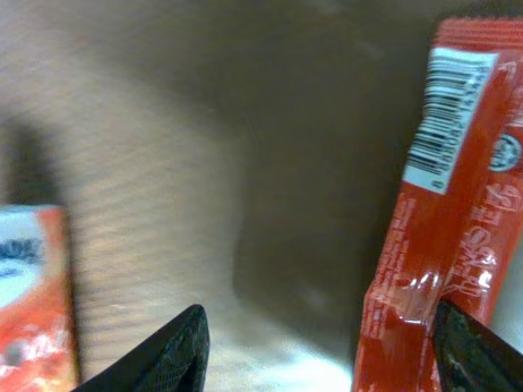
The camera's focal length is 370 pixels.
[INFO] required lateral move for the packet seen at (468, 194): right
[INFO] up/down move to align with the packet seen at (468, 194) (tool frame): 4cm up
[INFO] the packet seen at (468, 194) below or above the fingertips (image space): above
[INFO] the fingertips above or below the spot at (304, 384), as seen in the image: above
